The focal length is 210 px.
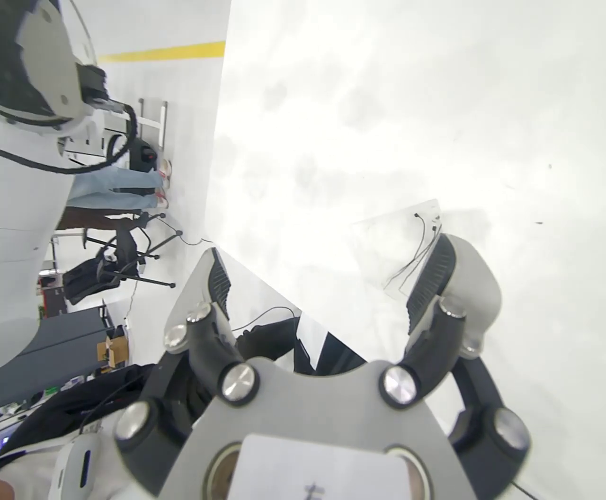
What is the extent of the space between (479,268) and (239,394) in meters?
0.090

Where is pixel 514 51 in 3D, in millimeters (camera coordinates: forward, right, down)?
(185, 170, -160)

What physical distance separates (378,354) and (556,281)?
19.2cm

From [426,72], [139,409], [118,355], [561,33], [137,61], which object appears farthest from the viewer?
[118,355]

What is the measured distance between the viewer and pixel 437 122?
0.722 feet

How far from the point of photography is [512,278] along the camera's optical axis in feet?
0.630

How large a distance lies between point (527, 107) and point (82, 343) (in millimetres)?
4846

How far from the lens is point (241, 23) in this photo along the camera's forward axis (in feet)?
1.299

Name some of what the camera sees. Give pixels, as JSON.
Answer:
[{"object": "clear bag", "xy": [394, 231]}]

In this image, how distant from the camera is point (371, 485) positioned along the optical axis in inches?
1.66

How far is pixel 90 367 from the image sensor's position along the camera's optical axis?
286.2cm

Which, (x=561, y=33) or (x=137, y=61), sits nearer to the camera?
(x=561, y=33)

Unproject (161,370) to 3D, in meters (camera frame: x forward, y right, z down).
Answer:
(0.071, -0.054, 0.046)

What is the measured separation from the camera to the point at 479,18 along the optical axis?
198mm

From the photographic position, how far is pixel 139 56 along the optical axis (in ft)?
7.788

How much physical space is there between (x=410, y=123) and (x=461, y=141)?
0.056 meters

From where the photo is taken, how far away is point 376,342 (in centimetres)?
27.0

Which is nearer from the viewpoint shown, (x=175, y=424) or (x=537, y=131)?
(x=175, y=424)
